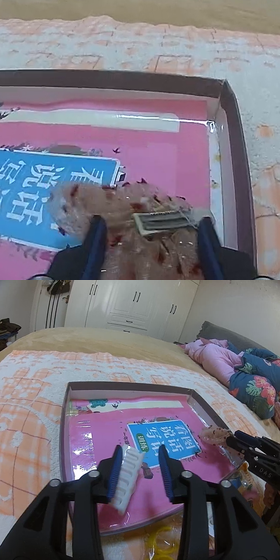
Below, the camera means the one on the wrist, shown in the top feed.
From the camera's point of view, is the shallow brown box at pixel (242, 146) or the sheer red-speckled bow clip at pixel (145, 257) farther away?
the shallow brown box
Which one is less deep in the scene, point (247, 219) or point (17, 98)?
point (247, 219)
Find the depth of point (114, 91). Report lengths in millimetres. No need to be exact. Spell it out.
two hundred eighty millimetres
How far does the camera sit from point (237, 264)? Report lengths in millimetres. No need to be exact. Spell it out.
eighty-five millimetres
In this picture, how far from the camera is point (173, 273)? Report lengths in millimetres. No need to be exact. Spell it out.
one hundred nineteen millimetres
